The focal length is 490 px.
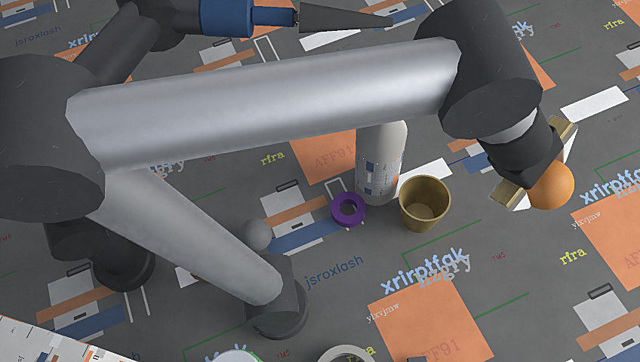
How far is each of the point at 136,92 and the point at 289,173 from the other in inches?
24.15

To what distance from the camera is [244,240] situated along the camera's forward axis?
2.665 ft

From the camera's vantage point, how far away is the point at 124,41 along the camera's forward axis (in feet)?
1.922

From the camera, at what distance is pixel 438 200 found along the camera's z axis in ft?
2.740

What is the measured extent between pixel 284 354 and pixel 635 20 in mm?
987

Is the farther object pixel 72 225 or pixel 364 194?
pixel 364 194

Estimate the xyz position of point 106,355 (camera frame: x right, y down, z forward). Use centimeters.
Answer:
(-21.8, 17.9, 50.6)

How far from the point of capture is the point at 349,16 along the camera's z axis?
2.119ft

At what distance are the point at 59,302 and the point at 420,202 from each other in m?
0.637

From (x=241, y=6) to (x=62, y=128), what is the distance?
0.395 metres

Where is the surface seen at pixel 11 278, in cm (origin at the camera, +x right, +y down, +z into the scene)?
(-53.2, 16.9, 85.3)

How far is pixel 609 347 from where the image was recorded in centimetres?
75.2

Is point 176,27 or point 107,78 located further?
point 176,27

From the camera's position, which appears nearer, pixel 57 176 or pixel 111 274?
pixel 57 176

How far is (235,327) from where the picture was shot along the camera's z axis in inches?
31.28

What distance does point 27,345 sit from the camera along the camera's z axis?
0.478m

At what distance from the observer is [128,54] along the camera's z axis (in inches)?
23.11
